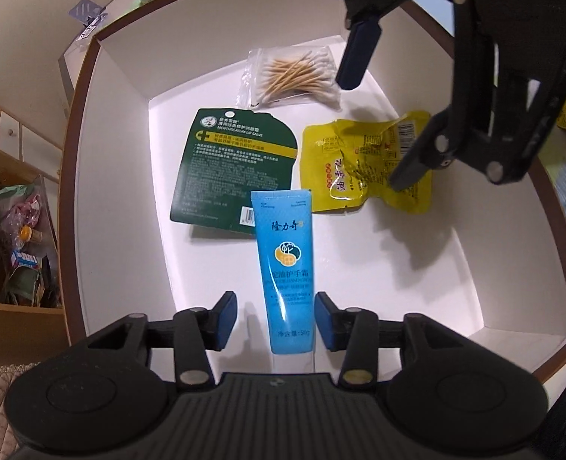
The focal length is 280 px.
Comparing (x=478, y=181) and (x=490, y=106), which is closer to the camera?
(x=490, y=106)

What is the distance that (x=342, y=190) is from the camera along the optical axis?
209 millimetres

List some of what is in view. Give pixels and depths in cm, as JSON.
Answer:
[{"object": "white box", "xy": [125, 179], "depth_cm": 19.8}, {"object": "green lip-salve card", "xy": [233, 168], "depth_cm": 21.4}, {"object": "blue hand-cream tube", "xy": [286, 269], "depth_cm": 19.3}]

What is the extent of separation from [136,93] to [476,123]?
0.308 m

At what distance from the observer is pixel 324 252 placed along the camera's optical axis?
0.694 ft

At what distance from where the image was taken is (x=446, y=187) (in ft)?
0.629

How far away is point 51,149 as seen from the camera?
2.921 feet

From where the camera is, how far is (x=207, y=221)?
202 millimetres

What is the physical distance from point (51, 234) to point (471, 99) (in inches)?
38.22

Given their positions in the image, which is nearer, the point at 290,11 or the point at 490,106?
the point at 490,106

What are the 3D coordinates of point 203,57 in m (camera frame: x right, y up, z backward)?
(-0.084, 0.187, -0.251)

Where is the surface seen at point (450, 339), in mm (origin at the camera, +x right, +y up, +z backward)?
(55, -36, -74)

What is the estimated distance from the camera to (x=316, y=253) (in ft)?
0.697

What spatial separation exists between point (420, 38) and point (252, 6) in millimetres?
165

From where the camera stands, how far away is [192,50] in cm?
23.7

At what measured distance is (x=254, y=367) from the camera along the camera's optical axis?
0.645ft

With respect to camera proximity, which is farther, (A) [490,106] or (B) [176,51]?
(B) [176,51]

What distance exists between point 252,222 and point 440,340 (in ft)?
0.525
